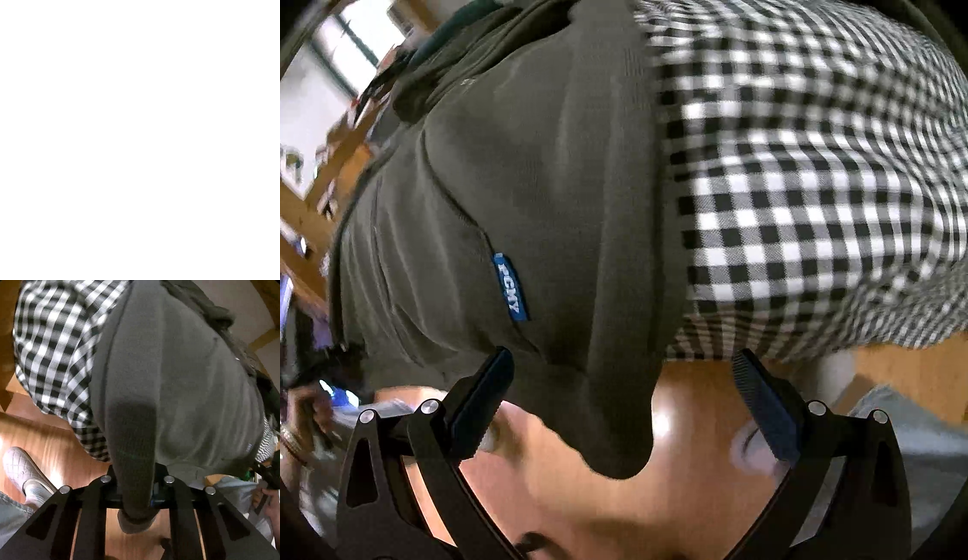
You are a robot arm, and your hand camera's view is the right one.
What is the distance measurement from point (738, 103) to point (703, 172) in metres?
0.04

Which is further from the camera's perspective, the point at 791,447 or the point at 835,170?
the point at 835,170

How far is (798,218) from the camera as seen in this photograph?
0.10 metres

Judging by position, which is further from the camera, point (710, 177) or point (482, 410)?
point (710, 177)

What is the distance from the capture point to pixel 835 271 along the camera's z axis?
0.10 meters

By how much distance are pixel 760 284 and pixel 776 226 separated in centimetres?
2.8

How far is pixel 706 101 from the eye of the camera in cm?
10.5

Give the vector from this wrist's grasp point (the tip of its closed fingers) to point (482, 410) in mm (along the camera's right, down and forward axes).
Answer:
(-53, 11, -51)

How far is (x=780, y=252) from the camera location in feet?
0.35

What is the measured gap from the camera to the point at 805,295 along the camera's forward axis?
0.353 feet

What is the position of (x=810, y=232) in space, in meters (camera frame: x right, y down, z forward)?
(0.086, -0.023, 0.101)

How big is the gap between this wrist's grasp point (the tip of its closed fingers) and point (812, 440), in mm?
94

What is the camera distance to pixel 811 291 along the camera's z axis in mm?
106

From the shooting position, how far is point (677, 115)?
0.11 meters

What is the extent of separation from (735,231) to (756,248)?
0.01 metres

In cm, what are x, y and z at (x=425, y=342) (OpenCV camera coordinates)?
(-18.7, 5.7, 19.3)

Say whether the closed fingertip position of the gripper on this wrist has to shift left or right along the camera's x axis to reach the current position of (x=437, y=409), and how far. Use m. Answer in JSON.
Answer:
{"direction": "left", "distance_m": 0.061}

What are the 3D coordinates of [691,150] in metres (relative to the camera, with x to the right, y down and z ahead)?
(0.033, -0.065, 0.117)

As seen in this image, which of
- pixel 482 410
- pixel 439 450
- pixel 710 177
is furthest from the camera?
pixel 710 177

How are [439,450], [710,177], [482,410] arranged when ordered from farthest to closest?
[710,177] > [482,410] > [439,450]

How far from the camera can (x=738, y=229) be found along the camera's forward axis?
0.371 ft

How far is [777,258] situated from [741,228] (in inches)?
0.89

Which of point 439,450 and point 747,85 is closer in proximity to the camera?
point 439,450

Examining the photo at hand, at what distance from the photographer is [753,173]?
0.352 feet
